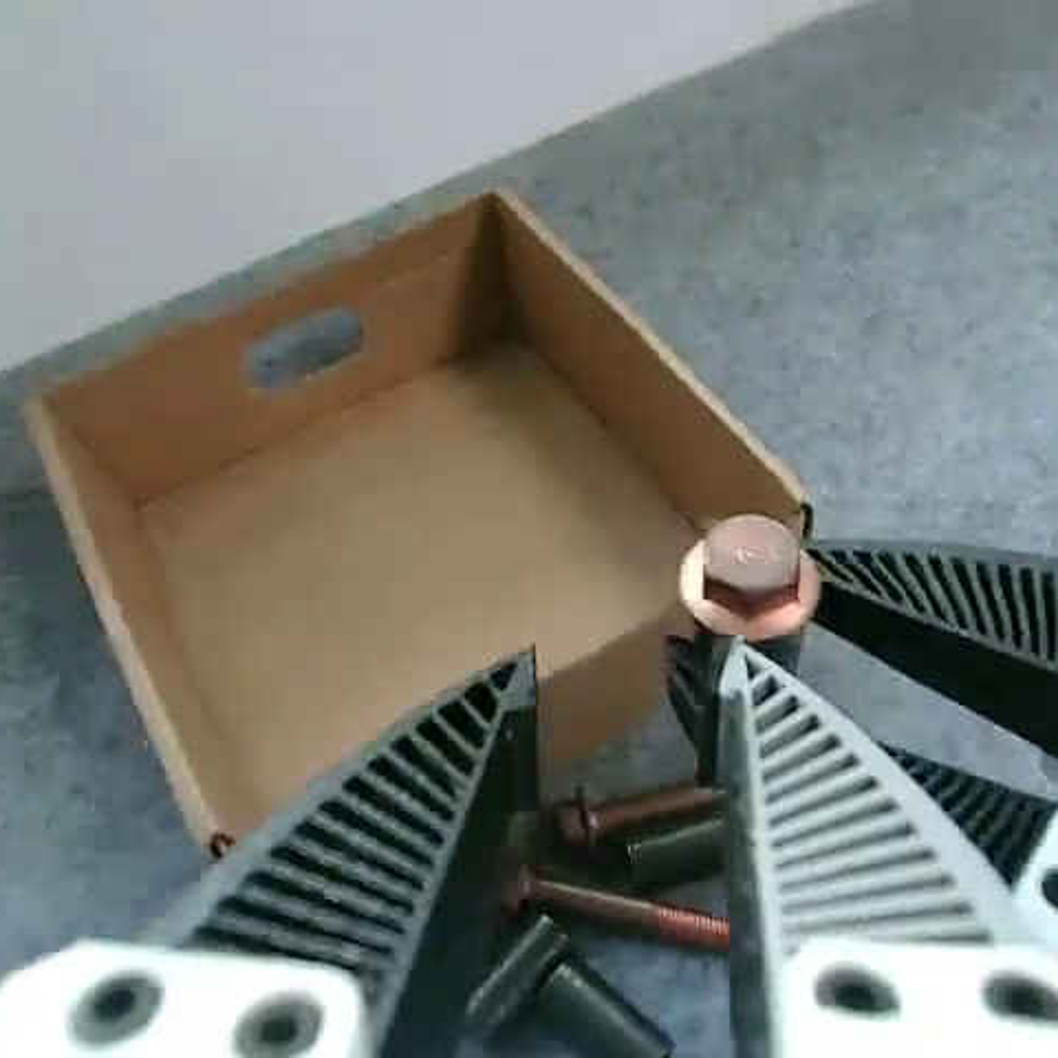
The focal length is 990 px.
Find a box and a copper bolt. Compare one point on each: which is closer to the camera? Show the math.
Box: at (428, 461), depth: about 38.8 cm
Copper bolt: at (585, 825), depth: about 28.7 cm
Compare the depths: 28.7 < 38.8
Answer: copper bolt
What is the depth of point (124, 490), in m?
0.378
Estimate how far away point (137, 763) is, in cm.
32.7
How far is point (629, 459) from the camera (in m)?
0.380
